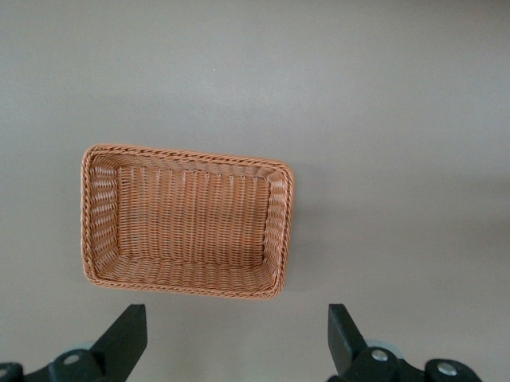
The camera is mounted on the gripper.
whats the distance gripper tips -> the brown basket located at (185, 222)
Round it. 17 inches
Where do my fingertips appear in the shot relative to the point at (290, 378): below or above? above
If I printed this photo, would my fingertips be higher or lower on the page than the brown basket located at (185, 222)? lower
